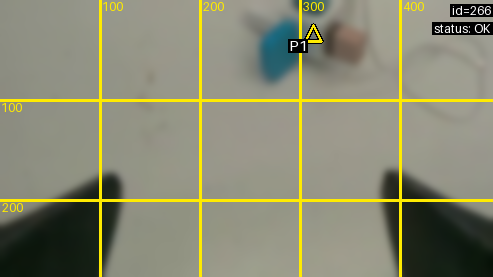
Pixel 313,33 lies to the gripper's right.
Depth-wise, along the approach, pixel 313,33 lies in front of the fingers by 344 mm.
